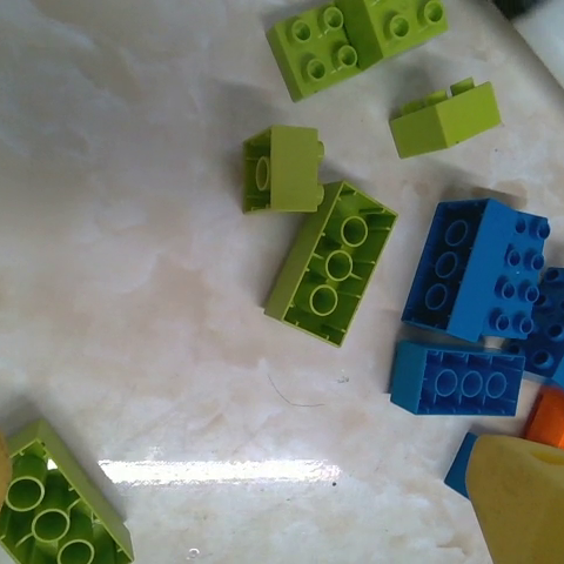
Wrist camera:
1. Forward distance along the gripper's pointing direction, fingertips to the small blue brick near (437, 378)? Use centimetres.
10.7
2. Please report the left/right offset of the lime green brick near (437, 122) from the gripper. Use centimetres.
right by 8.3
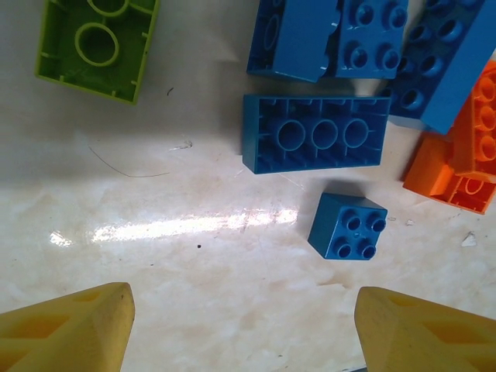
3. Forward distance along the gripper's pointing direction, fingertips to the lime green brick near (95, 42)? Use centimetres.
4.7
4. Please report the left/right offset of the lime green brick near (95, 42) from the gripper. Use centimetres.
left by 5.2
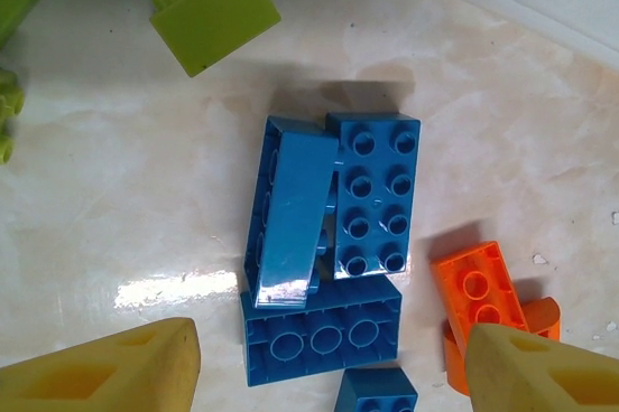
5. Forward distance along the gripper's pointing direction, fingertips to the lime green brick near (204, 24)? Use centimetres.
6.0
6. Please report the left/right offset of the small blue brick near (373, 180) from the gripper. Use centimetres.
right by 1.5
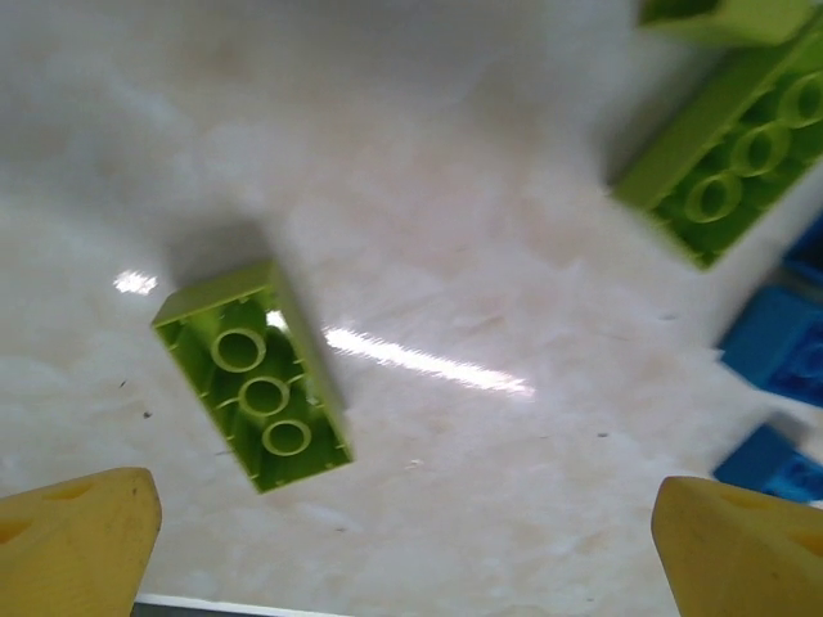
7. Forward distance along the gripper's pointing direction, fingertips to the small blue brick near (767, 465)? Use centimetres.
8.7
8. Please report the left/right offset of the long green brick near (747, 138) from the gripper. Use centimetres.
right by 9.0
